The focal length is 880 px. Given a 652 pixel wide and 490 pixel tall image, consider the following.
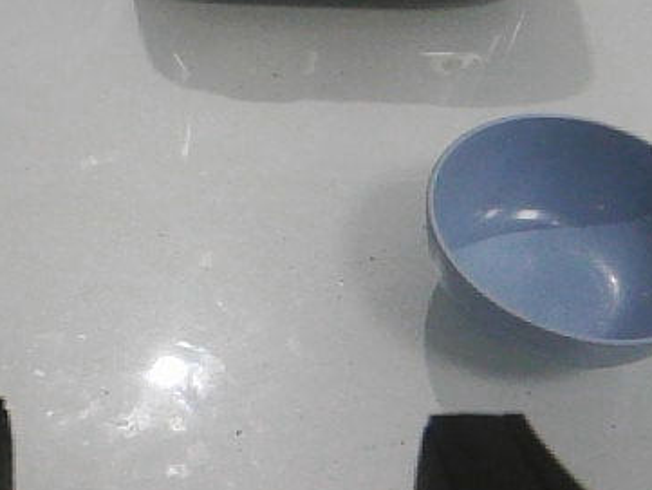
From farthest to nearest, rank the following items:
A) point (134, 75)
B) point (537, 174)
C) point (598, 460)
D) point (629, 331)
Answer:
point (134, 75)
point (537, 174)
point (629, 331)
point (598, 460)

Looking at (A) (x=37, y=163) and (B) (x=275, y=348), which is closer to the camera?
(B) (x=275, y=348)

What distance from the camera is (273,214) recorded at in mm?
471

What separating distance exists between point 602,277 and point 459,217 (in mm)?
76

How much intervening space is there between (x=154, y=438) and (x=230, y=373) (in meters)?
0.047

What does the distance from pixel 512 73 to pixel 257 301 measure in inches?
9.32

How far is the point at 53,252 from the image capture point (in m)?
0.439

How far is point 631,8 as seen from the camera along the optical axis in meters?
0.617

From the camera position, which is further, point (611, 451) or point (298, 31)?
point (298, 31)

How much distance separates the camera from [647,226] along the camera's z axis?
1.495ft

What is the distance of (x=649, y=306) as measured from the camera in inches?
17.13

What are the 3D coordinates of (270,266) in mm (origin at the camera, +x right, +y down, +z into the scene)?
(-28, 11, 448)

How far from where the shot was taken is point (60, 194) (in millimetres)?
464

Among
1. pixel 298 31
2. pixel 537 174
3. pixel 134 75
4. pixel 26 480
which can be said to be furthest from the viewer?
pixel 298 31

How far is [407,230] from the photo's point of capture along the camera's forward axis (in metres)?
0.475

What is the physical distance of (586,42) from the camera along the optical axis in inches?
23.24

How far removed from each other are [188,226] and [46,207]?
7.7 centimetres

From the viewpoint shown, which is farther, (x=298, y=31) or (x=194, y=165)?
(x=298, y=31)

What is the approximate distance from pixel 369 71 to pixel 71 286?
0.234m

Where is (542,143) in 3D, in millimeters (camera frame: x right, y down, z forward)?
(108, -51, 462)

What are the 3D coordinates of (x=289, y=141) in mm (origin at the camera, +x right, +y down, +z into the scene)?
(-21, -59, 507)

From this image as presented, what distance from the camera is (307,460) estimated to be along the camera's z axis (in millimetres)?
384

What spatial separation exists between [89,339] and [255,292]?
8.5cm
